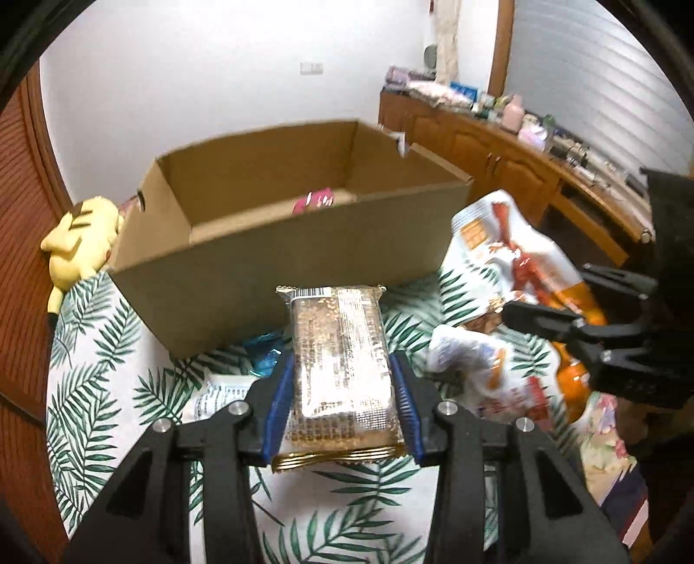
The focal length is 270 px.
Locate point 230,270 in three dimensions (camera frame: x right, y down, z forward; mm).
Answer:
(-77, -12, 168)

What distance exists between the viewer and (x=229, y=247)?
15.5 cm

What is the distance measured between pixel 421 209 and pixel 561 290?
0.131 m

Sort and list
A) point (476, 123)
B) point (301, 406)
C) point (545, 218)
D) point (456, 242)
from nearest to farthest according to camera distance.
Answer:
1. point (301, 406)
2. point (456, 242)
3. point (545, 218)
4. point (476, 123)

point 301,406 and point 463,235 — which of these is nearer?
point 301,406

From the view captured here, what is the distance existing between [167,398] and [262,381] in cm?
16.8

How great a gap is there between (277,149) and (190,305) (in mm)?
264

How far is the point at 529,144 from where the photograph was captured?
1.011 metres

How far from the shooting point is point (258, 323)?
227 millimetres

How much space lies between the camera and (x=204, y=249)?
0.146m

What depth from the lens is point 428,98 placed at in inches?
51.99

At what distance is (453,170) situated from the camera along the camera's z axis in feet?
0.789

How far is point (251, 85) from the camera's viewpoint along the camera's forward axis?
1.315 metres

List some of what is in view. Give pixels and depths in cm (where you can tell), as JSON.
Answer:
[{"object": "open cardboard box", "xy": [304, 256], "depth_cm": 19.2}, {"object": "clear-wrapped cracker pack", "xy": [341, 369]}, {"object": "leaf-print cloth", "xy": [95, 382]}]

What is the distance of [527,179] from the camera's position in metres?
1.013

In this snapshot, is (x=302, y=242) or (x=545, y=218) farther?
(x=545, y=218)

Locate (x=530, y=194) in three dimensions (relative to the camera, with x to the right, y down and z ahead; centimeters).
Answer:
(92.4, -46.6, 103.3)

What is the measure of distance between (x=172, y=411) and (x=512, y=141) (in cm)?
155.2
